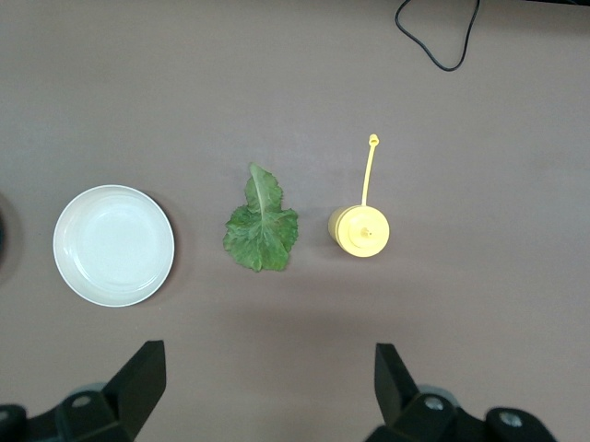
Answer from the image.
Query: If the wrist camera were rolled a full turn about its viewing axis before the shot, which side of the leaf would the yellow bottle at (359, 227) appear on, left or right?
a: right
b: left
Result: a
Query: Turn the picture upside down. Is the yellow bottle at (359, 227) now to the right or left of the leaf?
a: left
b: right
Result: a
